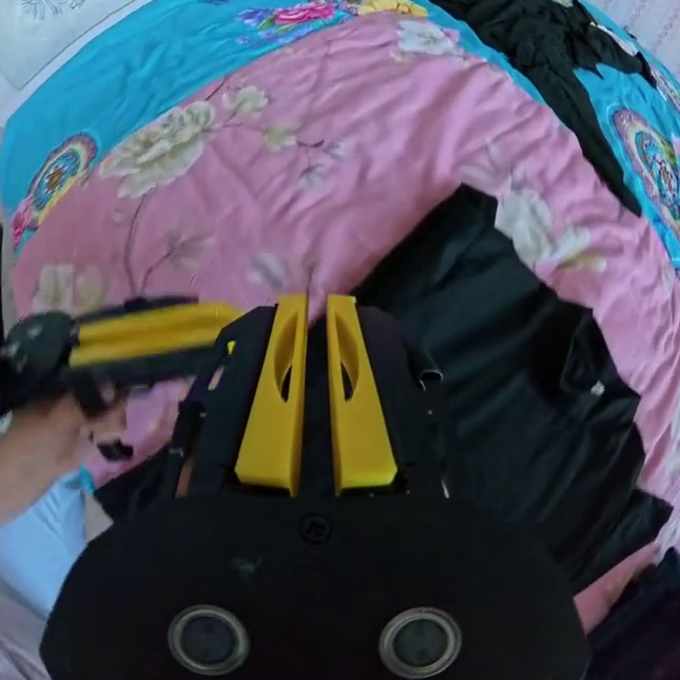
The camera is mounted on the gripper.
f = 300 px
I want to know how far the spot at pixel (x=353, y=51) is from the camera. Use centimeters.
About 28.4 centimeters

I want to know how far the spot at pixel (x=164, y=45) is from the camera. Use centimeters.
About 29.3 centimeters

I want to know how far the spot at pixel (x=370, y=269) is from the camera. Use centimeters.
About 26.0 centimeters

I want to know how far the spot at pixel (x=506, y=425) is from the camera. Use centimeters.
About 25.0 centimeters

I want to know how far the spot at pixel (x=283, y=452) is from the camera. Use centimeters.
About 6.6 centimeters

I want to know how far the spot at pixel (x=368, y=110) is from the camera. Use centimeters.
About 26.9 centimeters

